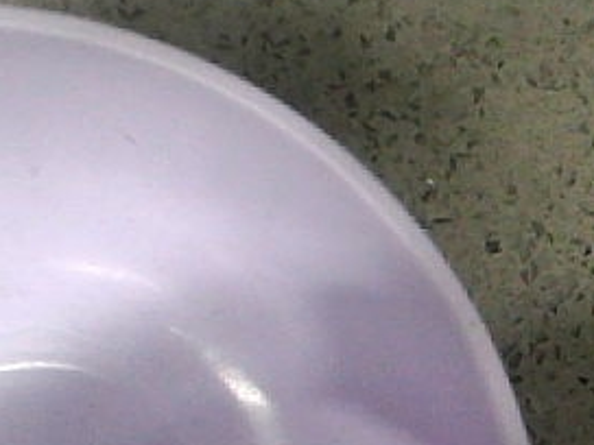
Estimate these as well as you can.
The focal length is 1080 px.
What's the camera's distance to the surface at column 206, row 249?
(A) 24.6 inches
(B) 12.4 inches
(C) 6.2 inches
C

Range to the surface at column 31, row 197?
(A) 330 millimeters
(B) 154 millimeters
B

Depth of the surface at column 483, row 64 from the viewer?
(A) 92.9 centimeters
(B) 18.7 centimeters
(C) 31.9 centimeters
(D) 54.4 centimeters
B

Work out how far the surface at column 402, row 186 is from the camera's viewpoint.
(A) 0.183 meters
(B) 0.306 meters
A

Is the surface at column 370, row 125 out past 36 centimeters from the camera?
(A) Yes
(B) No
B

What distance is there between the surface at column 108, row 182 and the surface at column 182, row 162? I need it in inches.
0.5 inches

